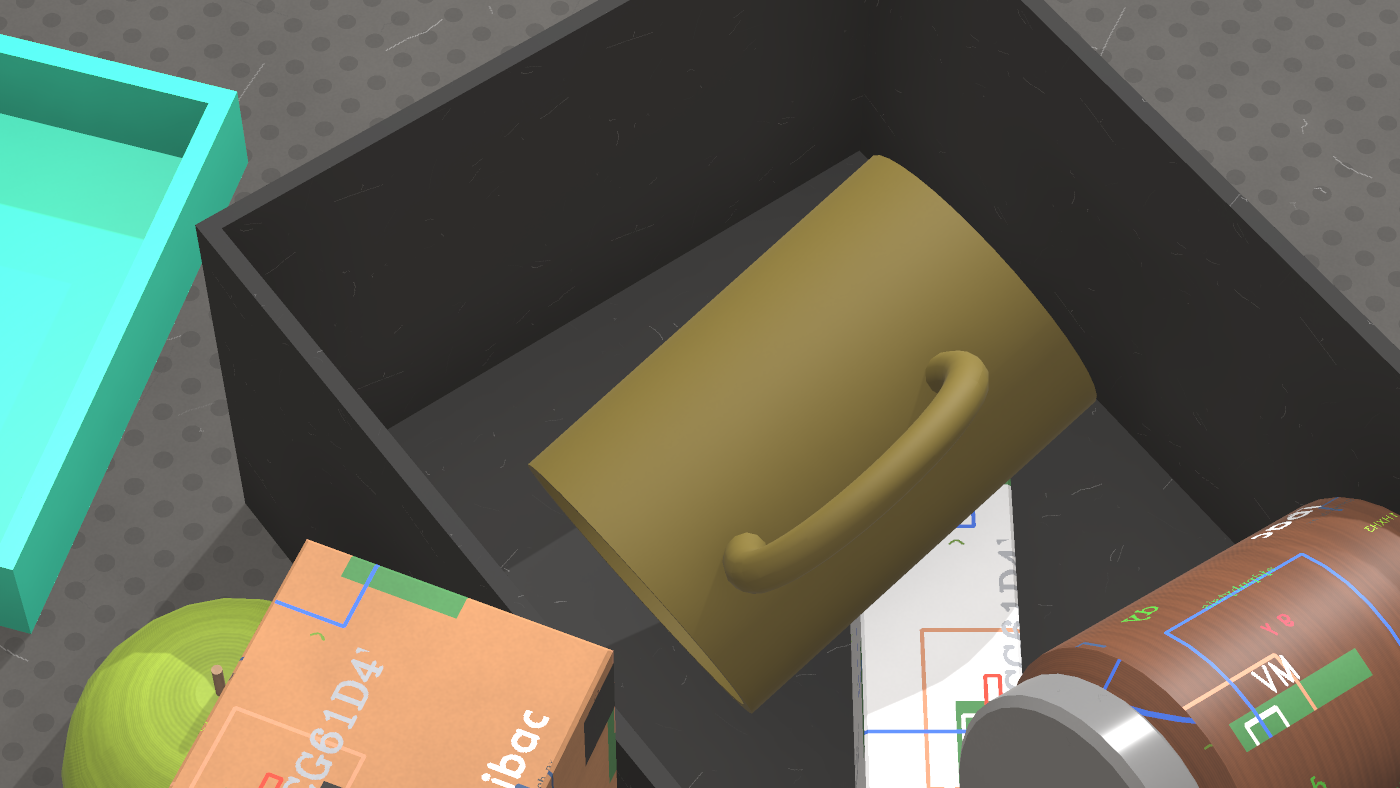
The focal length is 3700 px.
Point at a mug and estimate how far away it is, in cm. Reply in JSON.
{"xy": [817, 429], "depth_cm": 83.8}
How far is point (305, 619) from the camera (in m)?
0.688
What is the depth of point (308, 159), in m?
1.010
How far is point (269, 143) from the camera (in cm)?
101.3
